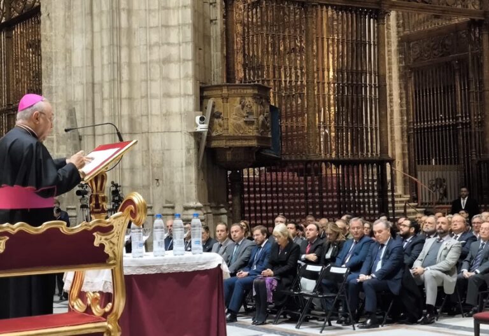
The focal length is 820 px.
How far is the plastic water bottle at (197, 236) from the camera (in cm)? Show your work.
Endpoints: (195, 212), (196, 254)
Real span: about 35.5 cm
Apparent span = sqrt((196 - 195)^2 + (254 - 212)^2) = 42 px
Depth = focal length * real span / apparent span = 820 * 35.5 / 42 = 693.1 cm
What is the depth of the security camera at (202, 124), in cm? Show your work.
Endpoints: (201, 114), (201, 131)
Real span: about 29.6 cm
Apparent span = 131 - 114 = 17 px
Depth = focal length * real span / apparent span = 820 * 29.6 / 17 = 1427.8 cm
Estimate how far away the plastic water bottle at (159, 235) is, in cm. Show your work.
Endpoints: (159, 213), (158, 256)
Real span: about 36.2 cm
Apparent span = sqrt((159 - 158)^2 + (256 - 213)^2) = 43 px
Depth = focal length * real span / apparent span = 820 * 36.2 / 43 = 690.3 cm
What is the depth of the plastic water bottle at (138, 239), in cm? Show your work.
Endpoints: (135, 223), (136, 257)
Real span: about 27.5 cm
Apparent span = sqrt((136 - 135)^2 + (257 - 223)^2) = 34 px
Depth = focal length * real span / apparent span = 820 * 27.5 / 34 = 663.2 cm
